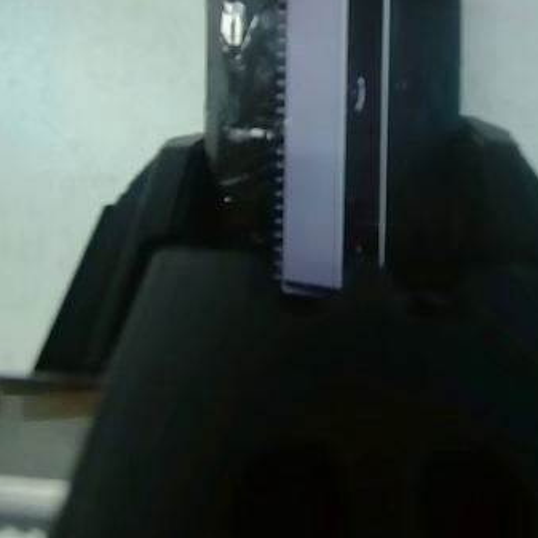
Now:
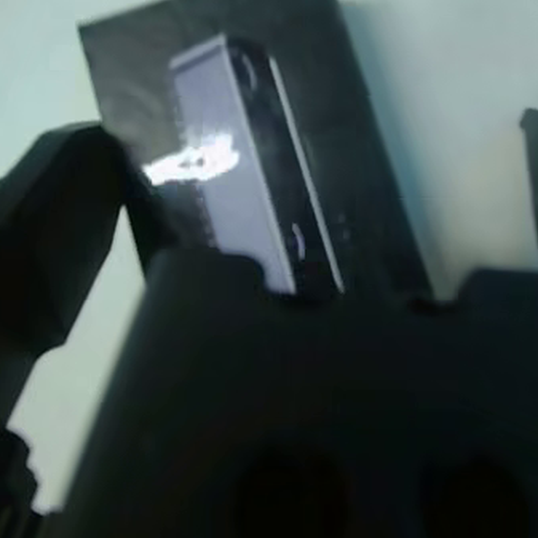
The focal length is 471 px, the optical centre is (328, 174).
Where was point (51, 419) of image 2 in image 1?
[76, 182]
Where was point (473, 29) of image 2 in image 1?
[485, 21]
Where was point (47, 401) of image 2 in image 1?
[77, 167]
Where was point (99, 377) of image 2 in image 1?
[129, 163]
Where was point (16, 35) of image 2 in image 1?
out of view
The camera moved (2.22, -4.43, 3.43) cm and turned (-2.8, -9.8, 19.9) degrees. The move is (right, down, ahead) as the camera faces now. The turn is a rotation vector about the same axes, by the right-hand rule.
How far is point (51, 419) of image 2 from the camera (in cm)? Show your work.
Match in image 1: (76, 182)
Lens distortion: small
Corrected for the turn = (76, 182) rotated by (2.8, 9.8, -19.9) degrees = (183, 226)
Parallax in y = 226 - 419 = -193 px
Pixels from centre = 226 - 174 = 52 px
Depth = (focal length · move down - pixels from centre · move ahead) / parallax = (471 · (-4.43) - 52 · 3.43) / (-193) = (-2086.53 - 178.36) / (-193) = -2264.89 / (-193) = 11.7 cm
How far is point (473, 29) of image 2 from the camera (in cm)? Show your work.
Match in image 1: (485, 21)
Lens distortion: small
Corrected for the turn = (485, 21) rotated by (2.8, 9.8, -19.9) degrees = (510, -79)
Parallax in y = -79 - 29 = -108 px
Pixels from centre = -79 - 174 = -253 px
Depth = (focal length · move down - pixels from centre · move ahead) / parallax = (471 · (-4.43) - (-253) · 3.43) / (-108) = (-2086.53 - (-867.79)) / (-108) = -1218.74 / (-108) = 11.3 cm
